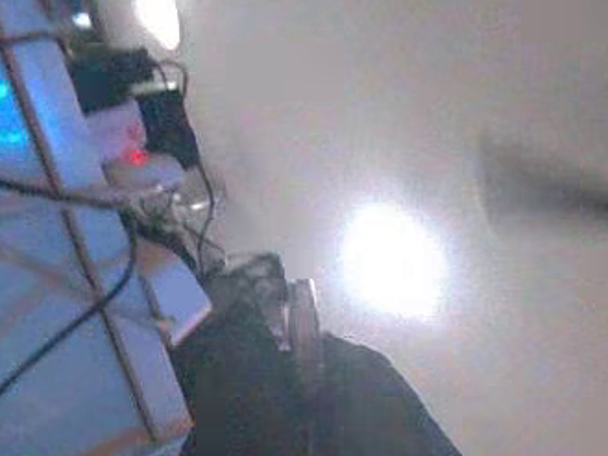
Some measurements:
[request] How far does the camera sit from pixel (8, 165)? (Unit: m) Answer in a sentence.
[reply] The image puts pixel (8, 165) at a depth of 0.553 metres.
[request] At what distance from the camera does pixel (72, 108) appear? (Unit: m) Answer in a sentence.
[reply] The z-distance from the camera to pixel (72, 108) is 0.557 metres.
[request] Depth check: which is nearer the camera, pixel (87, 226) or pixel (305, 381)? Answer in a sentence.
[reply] Comparing pixel (87, 226) and pixel (305, 381), the smaller distance from the camera belongs to pixel (305, 381).
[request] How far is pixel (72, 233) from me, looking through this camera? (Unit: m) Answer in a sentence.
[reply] The distance between the lens and pixel (72, 233) is 0.595 metres.
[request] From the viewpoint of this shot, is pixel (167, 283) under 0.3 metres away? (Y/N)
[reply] N
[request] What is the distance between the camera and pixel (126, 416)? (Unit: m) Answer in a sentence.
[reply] The range from the camera to pixel (126, 416) is 0.654 metres.
